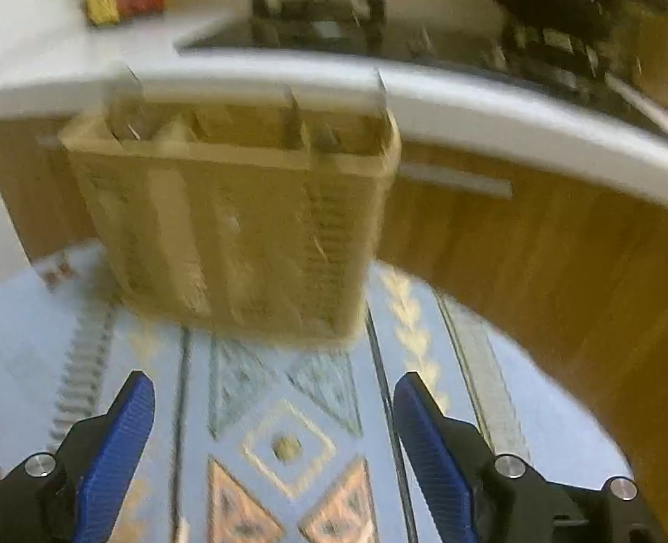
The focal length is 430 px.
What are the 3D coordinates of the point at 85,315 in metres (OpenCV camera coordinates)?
(-0.198, 0.035, 0.298)

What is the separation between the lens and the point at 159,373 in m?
0.269

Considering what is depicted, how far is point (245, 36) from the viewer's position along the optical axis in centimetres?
53.8

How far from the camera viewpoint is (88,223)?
59.0cm

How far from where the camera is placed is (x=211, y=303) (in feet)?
0.919

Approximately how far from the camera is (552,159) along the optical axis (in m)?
0.419

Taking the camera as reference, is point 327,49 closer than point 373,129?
No

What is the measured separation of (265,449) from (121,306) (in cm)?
16.7

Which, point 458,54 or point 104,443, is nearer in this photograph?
point 104,443

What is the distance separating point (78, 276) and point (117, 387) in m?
0.129

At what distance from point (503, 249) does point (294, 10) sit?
49.5 cm

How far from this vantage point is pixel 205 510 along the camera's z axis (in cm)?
20.7

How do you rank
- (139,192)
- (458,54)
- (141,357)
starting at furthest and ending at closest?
(458,54)
(141,357)
(139,192)

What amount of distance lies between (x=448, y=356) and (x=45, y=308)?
0.326 meters

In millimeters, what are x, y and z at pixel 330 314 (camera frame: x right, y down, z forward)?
(-2, 28, 276)

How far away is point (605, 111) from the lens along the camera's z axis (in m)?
0.484

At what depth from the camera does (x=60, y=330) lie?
0.284 meters

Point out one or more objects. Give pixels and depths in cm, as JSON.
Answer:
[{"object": "tan utensil holder", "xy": [238, 215], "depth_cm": 22.2}, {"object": "round table", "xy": [16, 353], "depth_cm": 26.2}]
